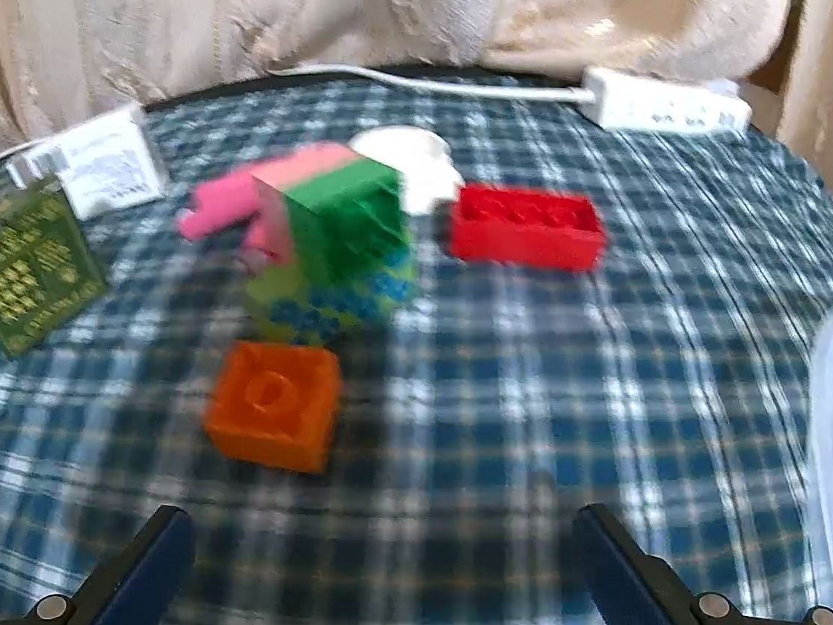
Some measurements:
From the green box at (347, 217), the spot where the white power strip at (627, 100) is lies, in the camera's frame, 19.1 cm right, 16.2 cm up and 13.9 cm forward.
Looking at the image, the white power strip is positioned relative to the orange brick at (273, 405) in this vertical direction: up.
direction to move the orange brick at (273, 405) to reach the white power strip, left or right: right
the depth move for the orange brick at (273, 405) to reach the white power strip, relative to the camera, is farther
